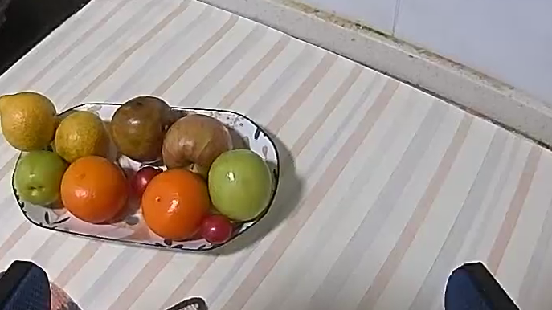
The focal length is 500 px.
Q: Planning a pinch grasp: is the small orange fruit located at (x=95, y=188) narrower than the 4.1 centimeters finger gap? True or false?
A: false
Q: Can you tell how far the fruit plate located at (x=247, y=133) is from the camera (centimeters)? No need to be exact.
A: Around 50 centimeters.
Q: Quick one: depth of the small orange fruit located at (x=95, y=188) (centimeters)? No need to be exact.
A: That's 44 centimeters.
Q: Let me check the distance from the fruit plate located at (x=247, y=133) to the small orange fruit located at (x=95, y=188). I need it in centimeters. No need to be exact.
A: The distance is about 16 centimeters.
